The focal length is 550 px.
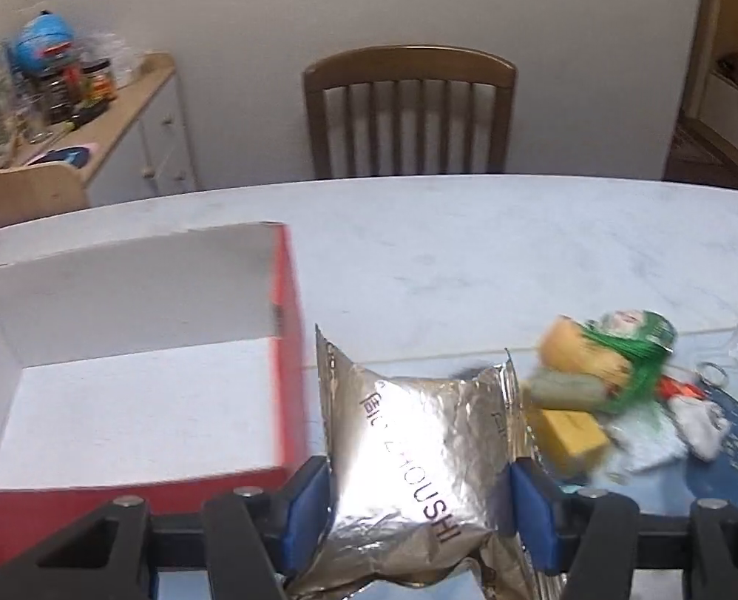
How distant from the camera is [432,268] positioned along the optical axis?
20.52 inches

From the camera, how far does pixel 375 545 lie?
12.5cm

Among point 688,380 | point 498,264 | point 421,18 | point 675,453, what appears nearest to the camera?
point 675,453

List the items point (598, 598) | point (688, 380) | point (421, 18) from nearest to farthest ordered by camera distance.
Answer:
point (598, 598) < point (688, 380) < point (421, 18)

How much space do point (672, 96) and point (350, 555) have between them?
1516 mm

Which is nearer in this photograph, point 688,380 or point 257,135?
point 688,380

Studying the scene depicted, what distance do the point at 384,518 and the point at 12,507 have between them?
232 millimetres

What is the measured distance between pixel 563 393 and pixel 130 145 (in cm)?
81.1

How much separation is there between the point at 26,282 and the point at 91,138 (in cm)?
51.2

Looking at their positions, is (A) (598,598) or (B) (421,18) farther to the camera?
(B) (421,18)

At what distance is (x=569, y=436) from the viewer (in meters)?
0.329

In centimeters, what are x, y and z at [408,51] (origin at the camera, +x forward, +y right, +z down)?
(106.2, 7.2, -51.6)

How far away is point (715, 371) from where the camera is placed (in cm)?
40.1

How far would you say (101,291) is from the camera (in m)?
0.409

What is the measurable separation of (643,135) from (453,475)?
57.93 inches

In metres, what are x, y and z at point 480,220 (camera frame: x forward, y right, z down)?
(0.586, 0.119, -0.087)

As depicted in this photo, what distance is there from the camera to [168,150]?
107.2cm

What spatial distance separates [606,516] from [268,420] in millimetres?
328

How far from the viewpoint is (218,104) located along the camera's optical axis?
3.940 feet

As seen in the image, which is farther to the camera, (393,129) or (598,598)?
(393,129)

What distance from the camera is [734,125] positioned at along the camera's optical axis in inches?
92.74

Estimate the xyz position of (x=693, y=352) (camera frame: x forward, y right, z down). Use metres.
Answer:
(0.420, 0.281, 0.042)

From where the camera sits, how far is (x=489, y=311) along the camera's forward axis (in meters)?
0.472
